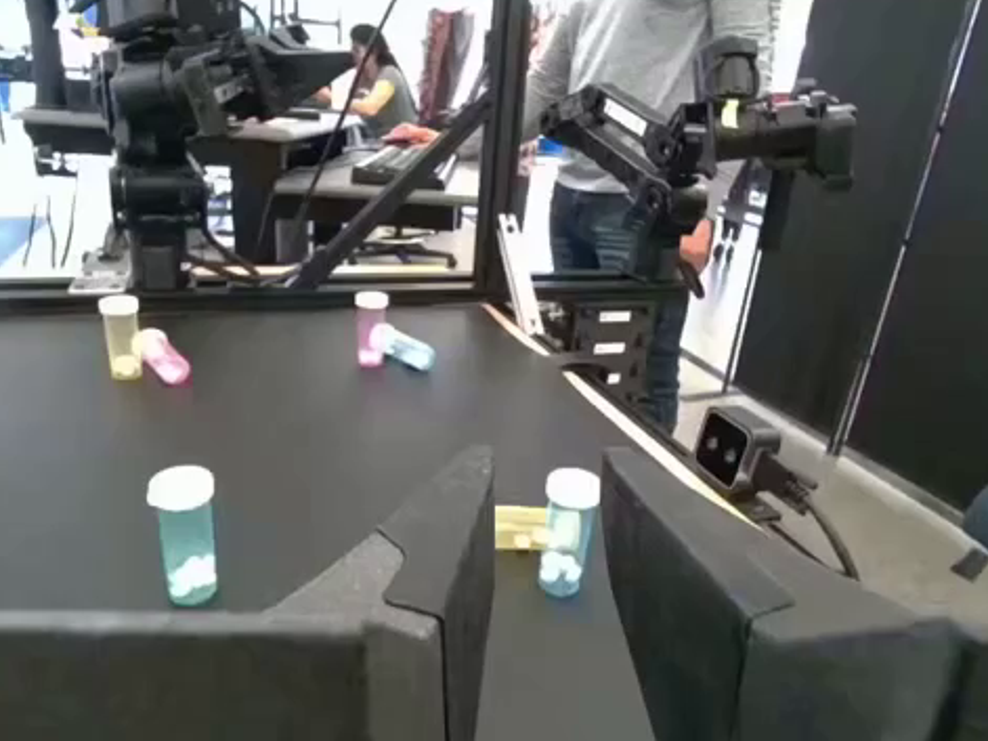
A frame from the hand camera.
- From the jaws, how far left or right is the white cap located at column 181, row 485 (inches)?
- From here, 5.8 inches to the left.
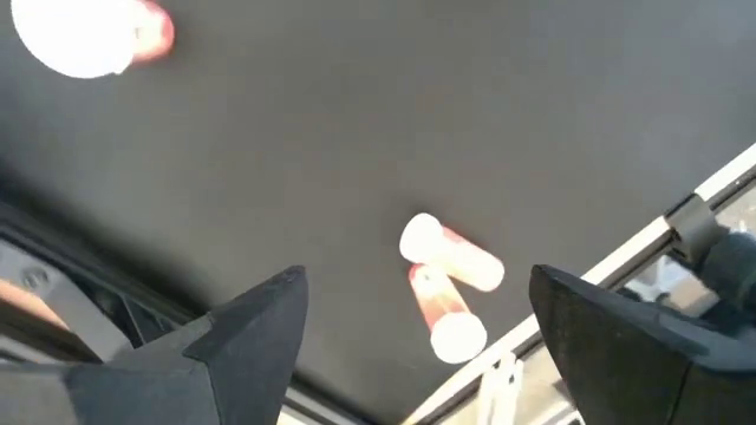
- From the jaws, how far left or right is the white cap located at column 457, row 334 (inches)?
- From here, 1.1 inches to the right.
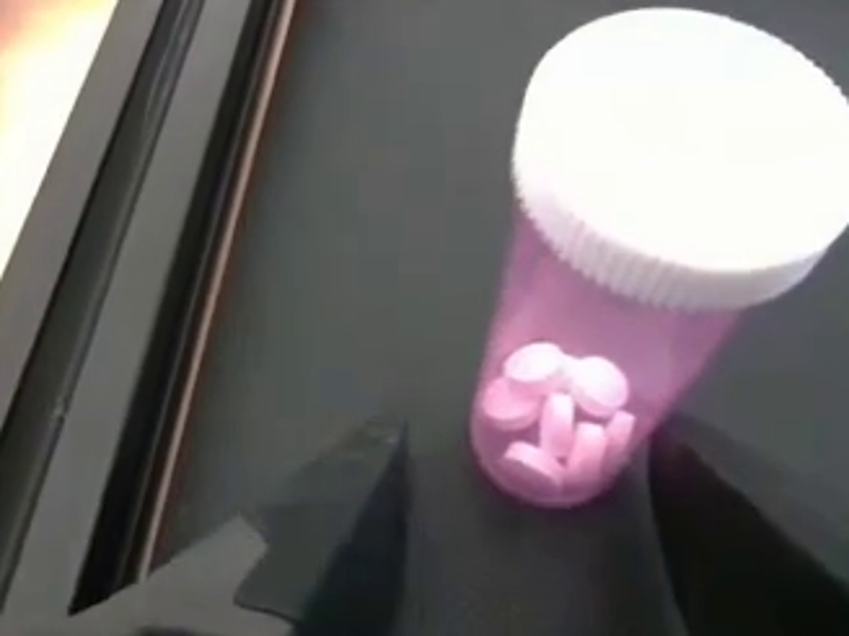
- From the jaws, how far left or right is the pink medicine bottle located at column 689, row 166 (inches)?
- From here, 0.3 inches to the right.
